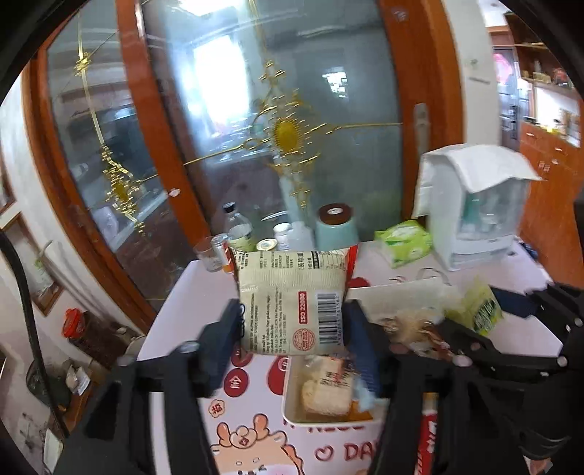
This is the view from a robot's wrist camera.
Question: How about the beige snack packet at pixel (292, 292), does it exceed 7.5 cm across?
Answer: no

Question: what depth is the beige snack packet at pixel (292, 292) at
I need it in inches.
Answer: Looks like 4.4 in.

